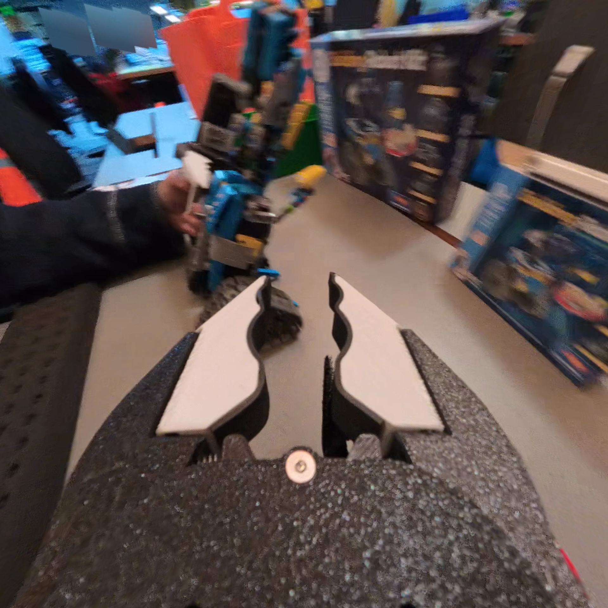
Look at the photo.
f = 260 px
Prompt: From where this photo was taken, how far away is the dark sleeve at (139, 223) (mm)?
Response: approximately 359 mm

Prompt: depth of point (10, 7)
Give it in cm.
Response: approximately 377.0 cm

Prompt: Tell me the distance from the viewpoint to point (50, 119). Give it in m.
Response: approximately 3.199 m

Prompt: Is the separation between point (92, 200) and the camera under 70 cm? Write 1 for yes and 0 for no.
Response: 1

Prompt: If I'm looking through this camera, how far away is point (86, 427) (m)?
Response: approximately 0.241 m

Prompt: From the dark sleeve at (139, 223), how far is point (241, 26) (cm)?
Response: approximately 55.6 cm

